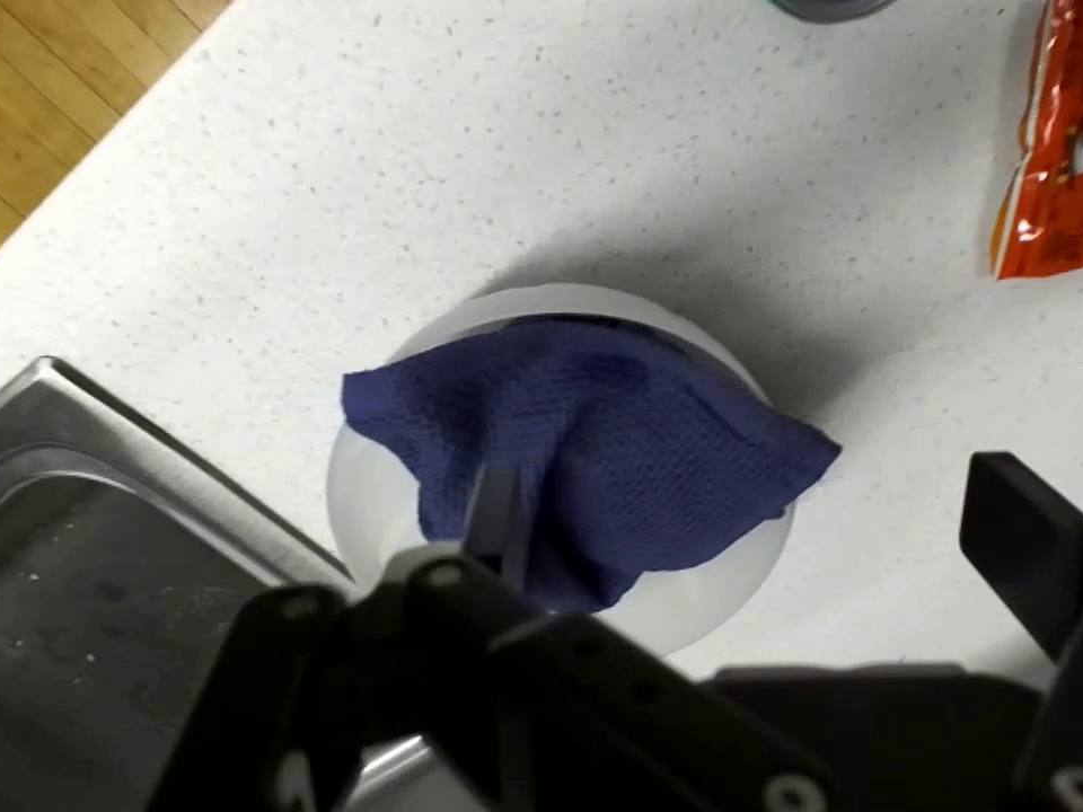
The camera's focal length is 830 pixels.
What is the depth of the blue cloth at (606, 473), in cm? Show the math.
True span ≈ 16.4 cm
Endpoints: (408, 358), (729, 544)
Apparent span = √((729 - 408)² + (544 - 358)²) = 371 px
Distance = focal length · true span / apparent span = 830 · 16.4 / 371 = 36.7 cm
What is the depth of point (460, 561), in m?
0.119
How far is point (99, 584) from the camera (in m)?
0.475
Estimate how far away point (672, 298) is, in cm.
38.5
